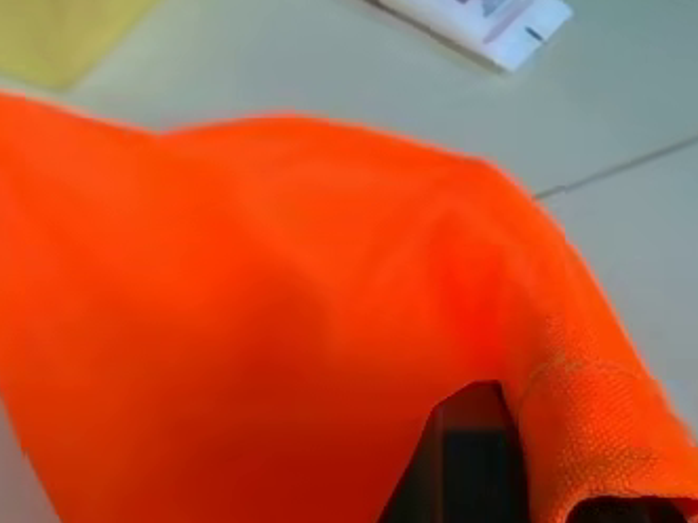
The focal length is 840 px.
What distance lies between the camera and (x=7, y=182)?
20.7cm

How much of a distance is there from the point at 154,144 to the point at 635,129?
0.177 metres

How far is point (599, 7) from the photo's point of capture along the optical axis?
368 mm

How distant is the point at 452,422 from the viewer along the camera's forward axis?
0.074 meters

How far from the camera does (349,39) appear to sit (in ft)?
1.057

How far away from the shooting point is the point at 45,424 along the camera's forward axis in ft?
0.574

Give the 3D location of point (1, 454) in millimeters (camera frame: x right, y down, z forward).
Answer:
(-73, 41, 178)

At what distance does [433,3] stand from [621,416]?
279 mm

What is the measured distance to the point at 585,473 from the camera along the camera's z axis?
6.5 centimetres

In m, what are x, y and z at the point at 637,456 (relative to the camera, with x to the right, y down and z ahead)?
(0.024, 0.016, 0.066)

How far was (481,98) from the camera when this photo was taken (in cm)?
30.7

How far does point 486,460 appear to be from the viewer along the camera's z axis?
2.73 inches

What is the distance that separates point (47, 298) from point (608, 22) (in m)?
0.270

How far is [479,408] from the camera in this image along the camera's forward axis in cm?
7.7

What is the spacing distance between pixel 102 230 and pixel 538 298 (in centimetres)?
13.6

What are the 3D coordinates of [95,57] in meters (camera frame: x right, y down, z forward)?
(-0.082, -0.066, 0.289)

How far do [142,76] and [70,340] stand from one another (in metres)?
0.128
